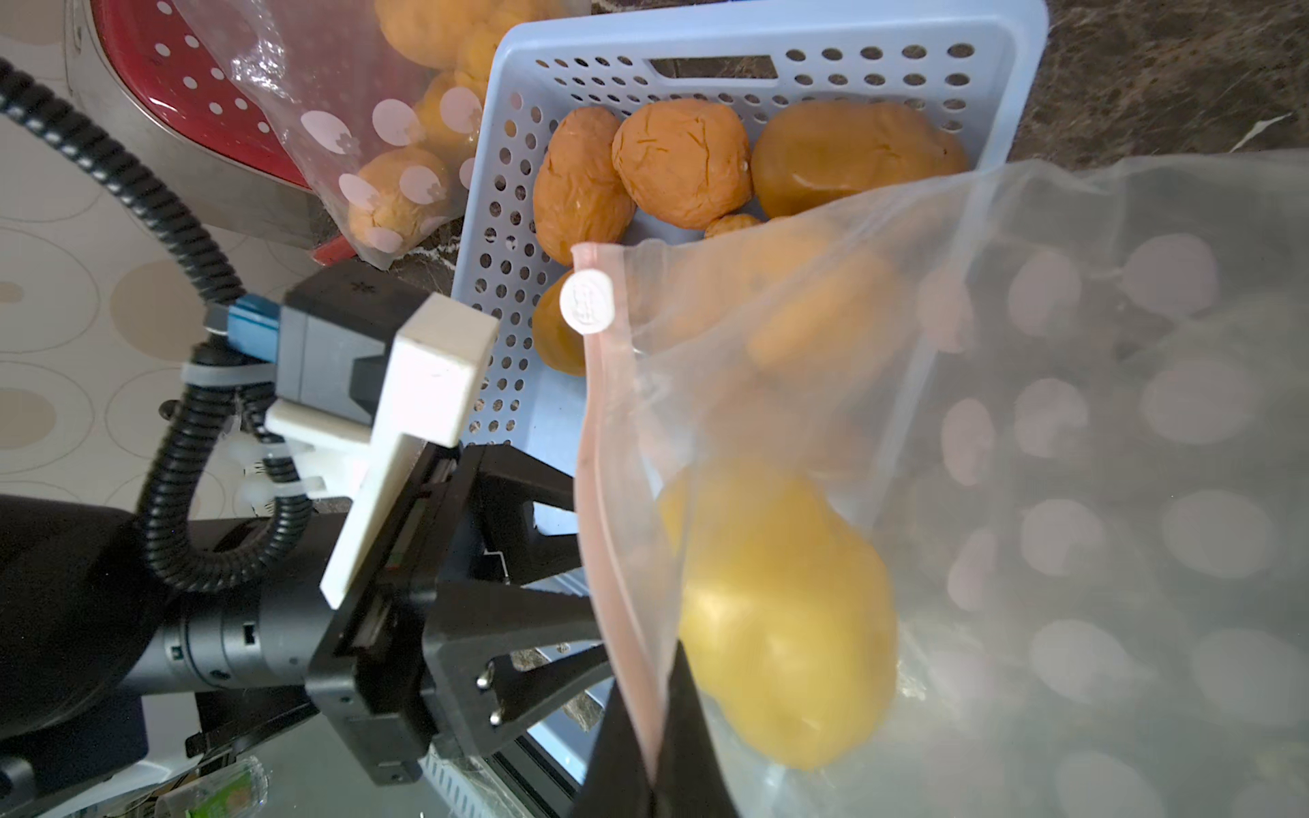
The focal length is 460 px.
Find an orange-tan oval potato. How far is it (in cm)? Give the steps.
Location: (679, 143)
Opposite edges: (651, 104), (721, 216)
Size in the image = √((721 − 651)² + (216 − 104)²) = 132 px
Physical size ≈ 6.4 cm
Depth = focal length × physical size ÷ size in the image = 460 × 6.4 ÷ 132 = 22.3 cm
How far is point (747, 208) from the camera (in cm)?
24.3
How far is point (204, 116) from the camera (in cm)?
29.2
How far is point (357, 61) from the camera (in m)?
0.25
